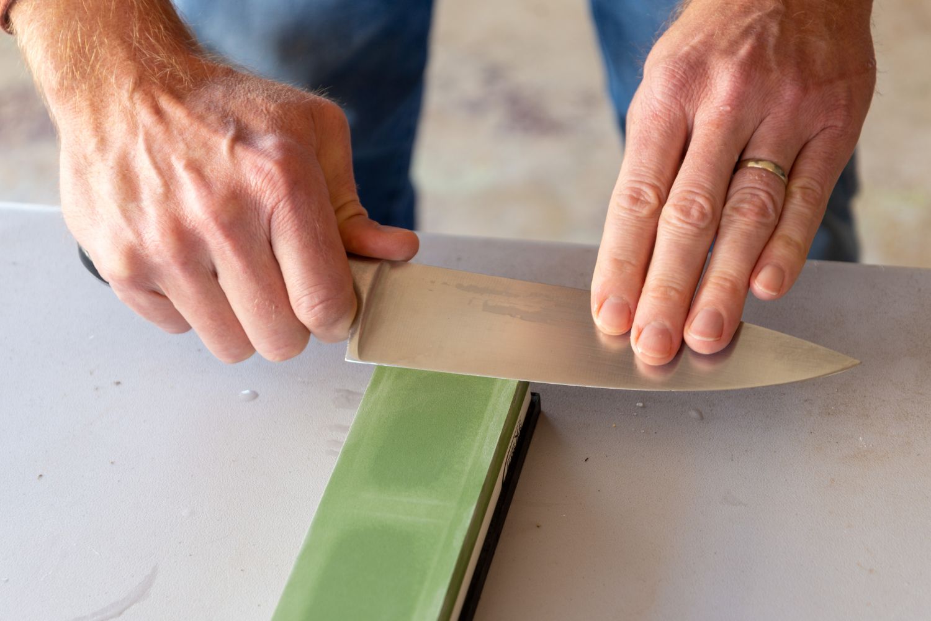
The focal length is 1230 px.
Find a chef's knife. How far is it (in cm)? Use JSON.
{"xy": [543, 338], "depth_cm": 50.9}
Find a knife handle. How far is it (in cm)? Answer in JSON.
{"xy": [357, 269], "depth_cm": 53.0}
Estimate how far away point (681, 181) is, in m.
0.521
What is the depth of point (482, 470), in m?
0.478
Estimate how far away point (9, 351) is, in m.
0.573
